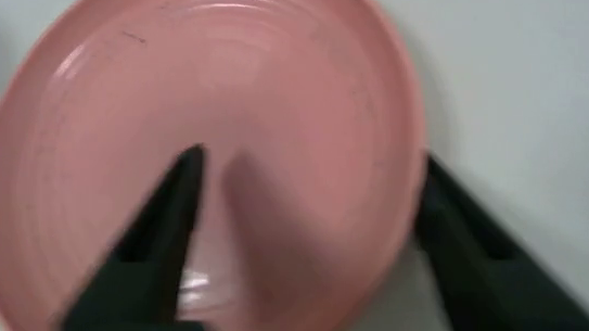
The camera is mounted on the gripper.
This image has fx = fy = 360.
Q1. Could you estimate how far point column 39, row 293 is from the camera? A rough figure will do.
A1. It's 12 cm away.

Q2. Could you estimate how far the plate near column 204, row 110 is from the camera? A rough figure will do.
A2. It's 15 cm away.

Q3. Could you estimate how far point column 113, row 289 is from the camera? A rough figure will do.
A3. It's 7 cm away.

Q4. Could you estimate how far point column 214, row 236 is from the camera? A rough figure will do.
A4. It's 14 cm away.

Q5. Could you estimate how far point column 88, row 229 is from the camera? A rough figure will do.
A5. It's 14 cm away.

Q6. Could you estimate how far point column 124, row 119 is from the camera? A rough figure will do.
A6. It's 15 cm away.

